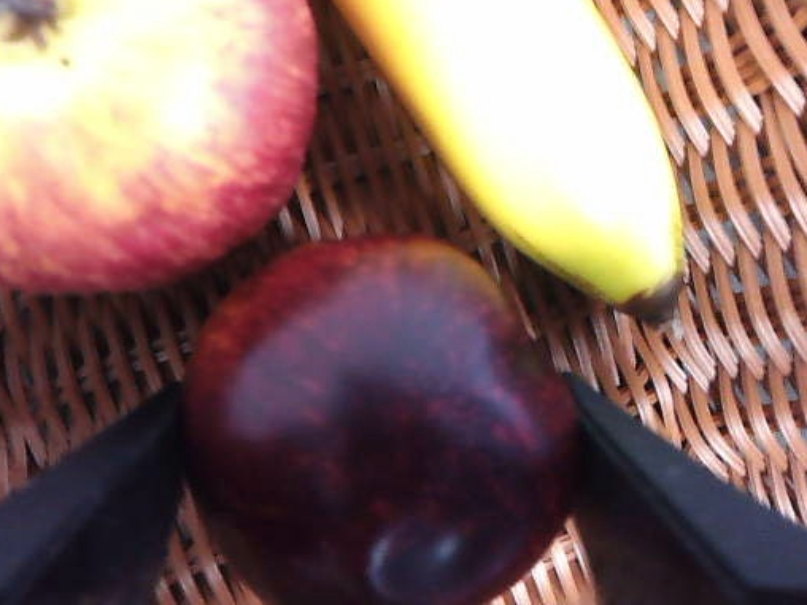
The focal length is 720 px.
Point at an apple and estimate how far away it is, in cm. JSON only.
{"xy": [383, 439], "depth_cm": 8.9}
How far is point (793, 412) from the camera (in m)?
0.134
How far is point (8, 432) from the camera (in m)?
0.142
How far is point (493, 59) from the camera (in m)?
0.118
